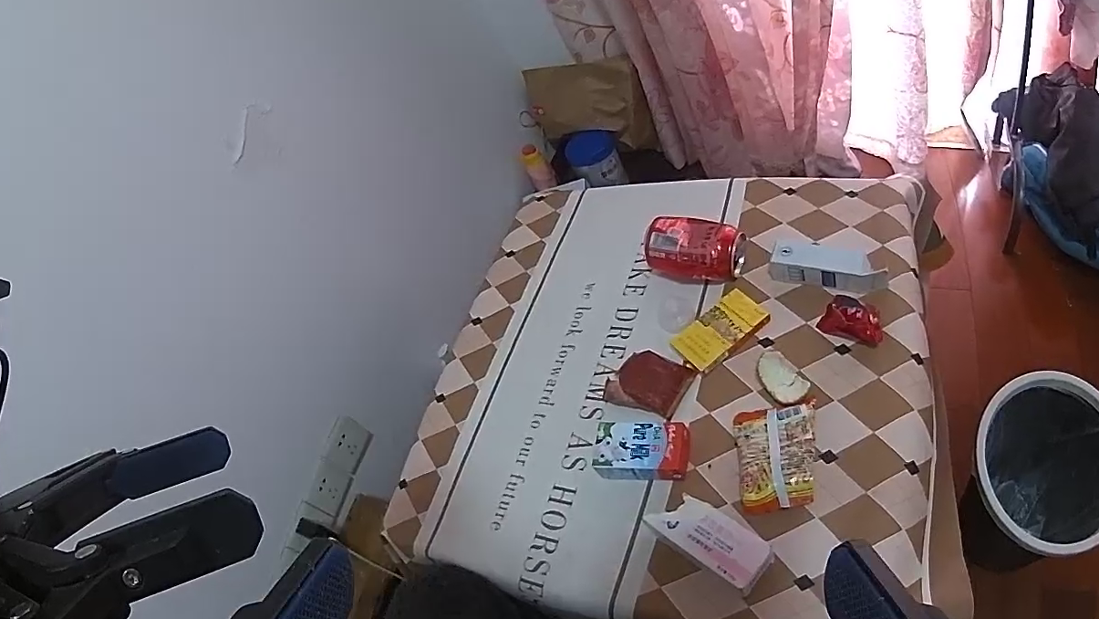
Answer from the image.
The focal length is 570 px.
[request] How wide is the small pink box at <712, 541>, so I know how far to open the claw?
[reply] 4.7 centimetres
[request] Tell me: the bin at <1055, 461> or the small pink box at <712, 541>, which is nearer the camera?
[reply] The small pink box
